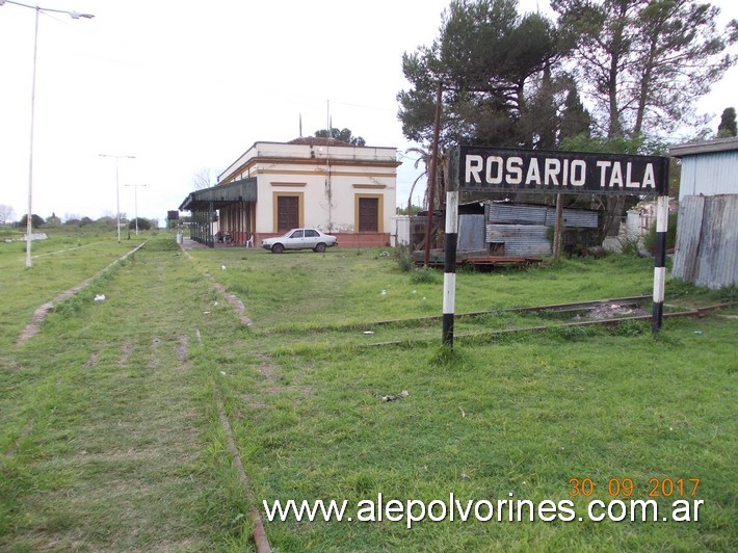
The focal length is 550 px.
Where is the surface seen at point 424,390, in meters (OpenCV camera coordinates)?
(0.54, 1.11, 5.30)

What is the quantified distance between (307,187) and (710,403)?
1327 inches

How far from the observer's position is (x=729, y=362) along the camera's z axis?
6.15 m

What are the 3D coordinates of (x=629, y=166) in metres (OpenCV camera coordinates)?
(3.42, -1.44, 7.17)

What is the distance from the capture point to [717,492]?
3.24 metres

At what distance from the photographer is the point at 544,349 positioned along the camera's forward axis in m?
6.88

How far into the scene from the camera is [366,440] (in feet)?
13.5

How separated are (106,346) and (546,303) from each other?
771cm

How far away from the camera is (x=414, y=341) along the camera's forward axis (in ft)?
23.8

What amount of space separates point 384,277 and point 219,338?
8.05 m

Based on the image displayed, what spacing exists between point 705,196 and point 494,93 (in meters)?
21.7

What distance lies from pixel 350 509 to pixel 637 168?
20.2 ft

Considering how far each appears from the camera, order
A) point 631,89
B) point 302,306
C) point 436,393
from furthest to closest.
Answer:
1. point 631,89
2. point 302,306
3. point 436,393

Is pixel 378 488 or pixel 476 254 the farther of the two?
pixel 476 254

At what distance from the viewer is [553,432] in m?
4.14

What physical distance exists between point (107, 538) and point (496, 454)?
8.02 ft

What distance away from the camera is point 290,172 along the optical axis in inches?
1443

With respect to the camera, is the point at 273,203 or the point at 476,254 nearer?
the point at 476,254

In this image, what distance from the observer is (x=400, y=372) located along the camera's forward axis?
5.91m

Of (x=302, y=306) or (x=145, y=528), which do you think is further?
(x=302, y=306)

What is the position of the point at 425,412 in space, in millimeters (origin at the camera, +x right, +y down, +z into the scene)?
(486, 1163, 4680)

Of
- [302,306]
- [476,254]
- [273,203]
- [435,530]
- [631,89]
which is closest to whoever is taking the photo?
[435,530]

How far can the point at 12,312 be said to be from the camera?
949 cm
